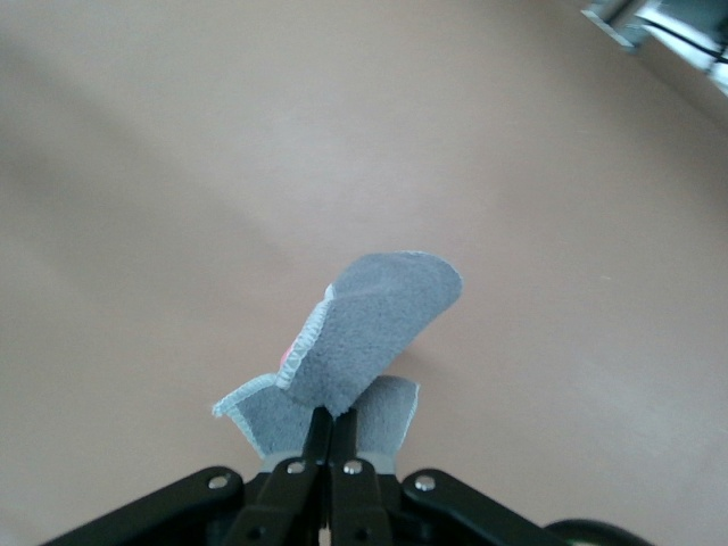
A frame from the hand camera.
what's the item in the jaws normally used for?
wiping or cleaning
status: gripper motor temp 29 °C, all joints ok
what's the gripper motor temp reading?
29 °C
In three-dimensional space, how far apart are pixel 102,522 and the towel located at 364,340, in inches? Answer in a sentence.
The distance from pixel 102,522 to the towel located at 364,340 is 3.9in.
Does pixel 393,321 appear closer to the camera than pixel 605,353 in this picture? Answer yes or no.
Yes
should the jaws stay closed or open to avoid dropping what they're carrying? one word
closed
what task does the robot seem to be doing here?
The gripper is holding a small cloth above a plain surface, maybe to move it or lay it down.
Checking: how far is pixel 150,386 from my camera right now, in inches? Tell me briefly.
Judging by eye, pixel 150,386 is 20.0in from the camera.
